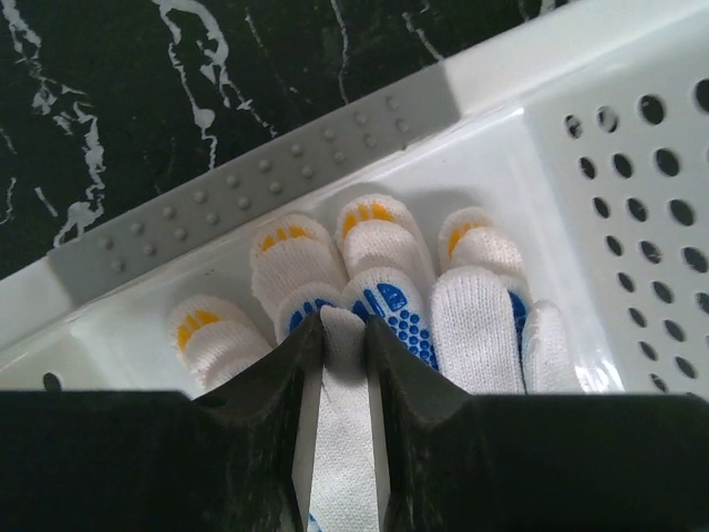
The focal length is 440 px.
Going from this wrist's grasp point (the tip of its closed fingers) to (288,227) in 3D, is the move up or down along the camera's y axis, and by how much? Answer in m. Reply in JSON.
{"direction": "up", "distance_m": 0.033}

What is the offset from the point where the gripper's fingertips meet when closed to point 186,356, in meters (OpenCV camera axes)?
(-0.055, 0.011, 0.001)

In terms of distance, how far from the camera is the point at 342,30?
152mm

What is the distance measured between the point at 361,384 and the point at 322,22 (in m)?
0.125

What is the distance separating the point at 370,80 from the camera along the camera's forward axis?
15.6 cm

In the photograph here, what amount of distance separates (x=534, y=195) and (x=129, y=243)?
144 millimetres

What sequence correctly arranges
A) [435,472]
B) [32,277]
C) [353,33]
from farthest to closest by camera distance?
[353,33]
[32,277]
[435,472]

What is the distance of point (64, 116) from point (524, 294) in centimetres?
16.9

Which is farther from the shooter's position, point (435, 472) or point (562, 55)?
point (562, 55)

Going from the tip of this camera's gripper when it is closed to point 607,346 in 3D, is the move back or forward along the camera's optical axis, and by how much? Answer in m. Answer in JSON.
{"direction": "forward", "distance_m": 0.032}

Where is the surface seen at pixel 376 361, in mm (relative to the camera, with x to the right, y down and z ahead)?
(7, 23, 107)

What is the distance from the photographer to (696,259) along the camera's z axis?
121 millimetres

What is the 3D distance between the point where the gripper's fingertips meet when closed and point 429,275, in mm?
35

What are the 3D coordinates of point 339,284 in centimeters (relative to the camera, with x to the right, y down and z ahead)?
(-0.2, 0.5, 15.3)

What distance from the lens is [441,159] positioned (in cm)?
15.9

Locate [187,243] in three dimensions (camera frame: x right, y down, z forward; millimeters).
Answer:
(-29, -5, 78)

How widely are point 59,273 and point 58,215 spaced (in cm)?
9.4

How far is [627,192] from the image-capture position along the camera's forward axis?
0.132 m

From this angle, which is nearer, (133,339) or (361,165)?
(361,165)

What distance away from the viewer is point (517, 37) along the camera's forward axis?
0.254ft

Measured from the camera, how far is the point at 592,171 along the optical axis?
14.3 cm

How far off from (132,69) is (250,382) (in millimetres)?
123

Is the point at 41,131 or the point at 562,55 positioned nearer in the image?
the point at 562,55

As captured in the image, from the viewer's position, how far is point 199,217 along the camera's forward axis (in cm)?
7.8

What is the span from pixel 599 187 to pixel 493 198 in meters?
0.036

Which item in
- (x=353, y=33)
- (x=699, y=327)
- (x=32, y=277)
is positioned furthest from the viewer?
(x=353, y=33)

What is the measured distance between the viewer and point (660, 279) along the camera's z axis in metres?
0.137
